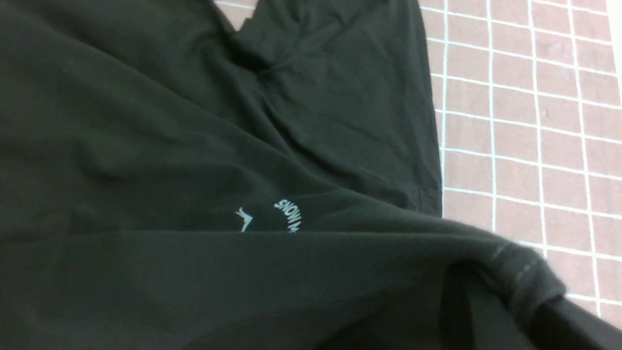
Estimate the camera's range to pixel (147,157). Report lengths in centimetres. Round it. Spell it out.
Forty centimetres
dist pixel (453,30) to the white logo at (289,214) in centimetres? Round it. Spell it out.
Twenty-eight centimetres
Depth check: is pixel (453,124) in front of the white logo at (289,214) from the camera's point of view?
No
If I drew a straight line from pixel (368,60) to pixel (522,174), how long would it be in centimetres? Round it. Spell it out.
Nineteen centimetres
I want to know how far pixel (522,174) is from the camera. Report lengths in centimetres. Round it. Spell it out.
Forty-three centimetres
